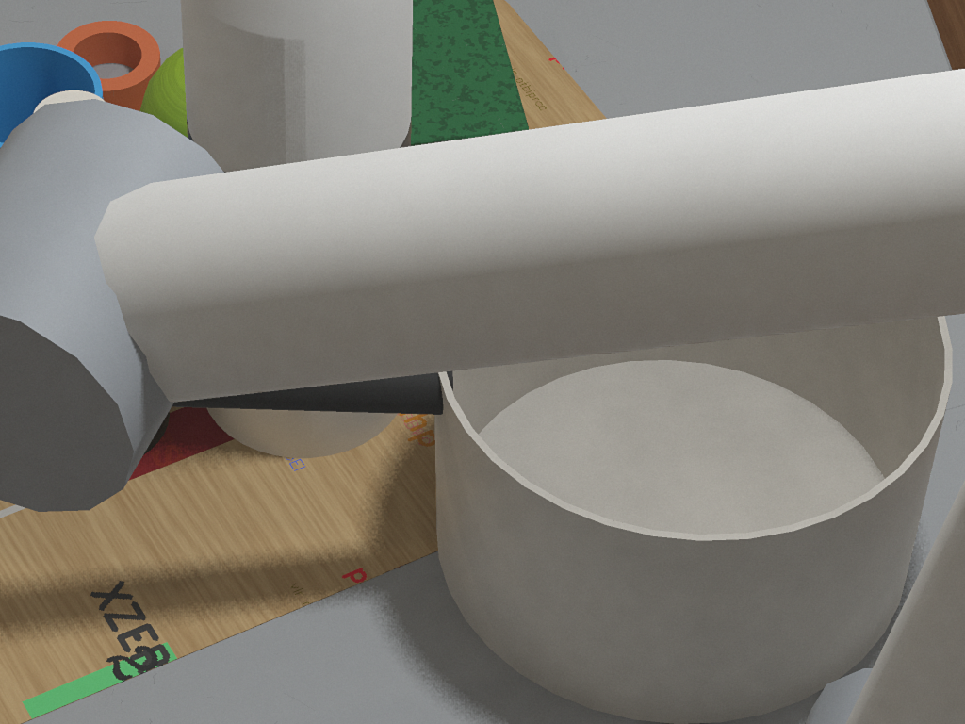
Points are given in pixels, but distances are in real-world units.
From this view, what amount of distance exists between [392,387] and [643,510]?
15.5 centimetres

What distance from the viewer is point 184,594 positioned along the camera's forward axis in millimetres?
1313

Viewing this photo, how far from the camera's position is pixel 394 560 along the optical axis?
1.33 metres

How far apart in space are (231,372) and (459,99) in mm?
560

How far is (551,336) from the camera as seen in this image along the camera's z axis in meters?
0.89

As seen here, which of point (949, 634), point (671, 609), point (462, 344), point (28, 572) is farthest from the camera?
point (28, 572)

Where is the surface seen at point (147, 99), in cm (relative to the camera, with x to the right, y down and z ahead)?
(-14.7, -11.5, 143.6)

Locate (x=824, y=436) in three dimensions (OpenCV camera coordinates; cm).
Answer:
(14.4, 3.2, 137.5)

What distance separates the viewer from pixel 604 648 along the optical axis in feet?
4.09

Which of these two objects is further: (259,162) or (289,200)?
(259,162)

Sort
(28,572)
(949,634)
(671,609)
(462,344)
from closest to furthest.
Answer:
1. (462,344)
2. (949,634)
3. (671,609)
4. (28,572)

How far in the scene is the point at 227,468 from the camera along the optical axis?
135.9cm

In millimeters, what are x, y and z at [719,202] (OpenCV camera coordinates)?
(62, -42, 861)

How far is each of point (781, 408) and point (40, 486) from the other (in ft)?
1.63

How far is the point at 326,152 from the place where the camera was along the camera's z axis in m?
1.24

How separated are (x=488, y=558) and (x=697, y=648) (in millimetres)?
88

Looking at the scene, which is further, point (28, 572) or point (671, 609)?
point (28, 572)

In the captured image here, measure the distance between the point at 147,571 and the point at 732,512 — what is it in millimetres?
241

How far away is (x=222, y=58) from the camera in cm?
121.3

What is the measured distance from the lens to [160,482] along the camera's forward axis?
1353 mm

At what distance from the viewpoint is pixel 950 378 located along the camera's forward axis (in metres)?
1.25

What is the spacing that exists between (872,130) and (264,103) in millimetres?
414

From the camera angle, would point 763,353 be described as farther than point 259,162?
Yes
